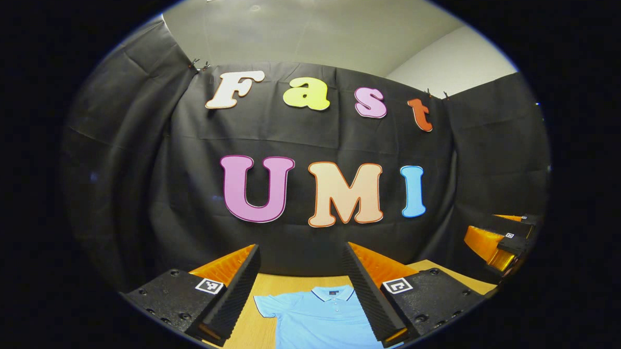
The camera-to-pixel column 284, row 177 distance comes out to 24.5 inches.
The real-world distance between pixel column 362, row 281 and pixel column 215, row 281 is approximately 3.5 inches.
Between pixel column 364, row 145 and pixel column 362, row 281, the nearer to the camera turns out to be pixel column 362, row 281.
